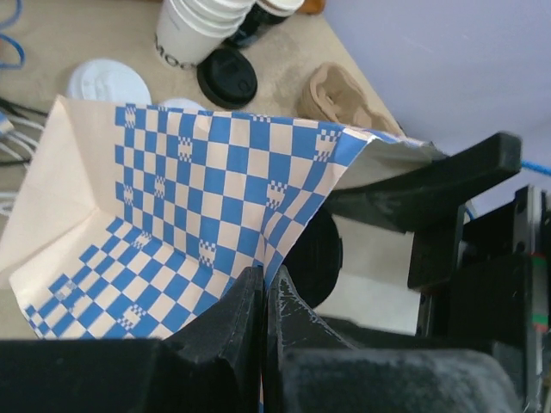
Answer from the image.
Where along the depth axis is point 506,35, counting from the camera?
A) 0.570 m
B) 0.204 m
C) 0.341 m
A) 0.570 m
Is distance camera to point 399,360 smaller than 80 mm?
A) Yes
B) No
A) Yes
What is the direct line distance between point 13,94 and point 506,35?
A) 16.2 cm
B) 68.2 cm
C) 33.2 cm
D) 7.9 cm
B) 68.2 cm
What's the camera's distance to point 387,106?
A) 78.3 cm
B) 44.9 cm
A) 78.3 cm
